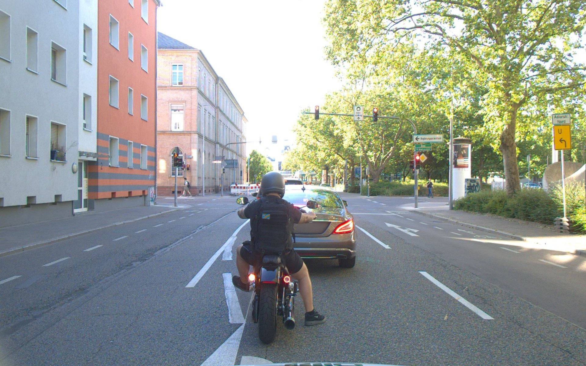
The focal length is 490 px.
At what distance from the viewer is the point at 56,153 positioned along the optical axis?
17.8 m

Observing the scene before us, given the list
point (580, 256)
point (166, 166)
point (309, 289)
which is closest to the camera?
point (309, 289)

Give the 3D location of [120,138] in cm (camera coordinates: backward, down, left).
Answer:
(-2468, -200, 888)

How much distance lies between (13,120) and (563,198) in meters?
17.5

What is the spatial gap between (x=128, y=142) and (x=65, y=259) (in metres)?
16.6

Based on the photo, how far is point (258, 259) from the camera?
500 centimetres

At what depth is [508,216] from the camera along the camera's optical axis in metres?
20.1

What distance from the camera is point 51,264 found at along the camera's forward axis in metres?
9.38

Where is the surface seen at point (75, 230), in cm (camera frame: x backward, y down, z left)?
(-1503, 148, 677)

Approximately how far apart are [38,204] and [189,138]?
3189 cm

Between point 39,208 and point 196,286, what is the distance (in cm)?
1214

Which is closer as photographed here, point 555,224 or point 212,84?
point 555,224

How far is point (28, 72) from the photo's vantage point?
52.2 feet

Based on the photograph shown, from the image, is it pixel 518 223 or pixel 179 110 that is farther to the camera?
pixel 179 110

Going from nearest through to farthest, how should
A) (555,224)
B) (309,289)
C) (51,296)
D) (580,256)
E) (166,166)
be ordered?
(309,289), (51,296), (580,256), (555,224), (166,166)

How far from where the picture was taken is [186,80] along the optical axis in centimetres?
4812

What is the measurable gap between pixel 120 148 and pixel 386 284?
20.2 meters

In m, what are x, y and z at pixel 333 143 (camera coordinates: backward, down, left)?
(-70.38, -4.93, -5.05)

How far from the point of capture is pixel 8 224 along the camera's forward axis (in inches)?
592

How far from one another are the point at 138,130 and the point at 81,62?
310 inches

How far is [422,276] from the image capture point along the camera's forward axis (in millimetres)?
8174

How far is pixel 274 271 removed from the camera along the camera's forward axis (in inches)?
178

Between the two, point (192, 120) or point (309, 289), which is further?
point (192, 120)
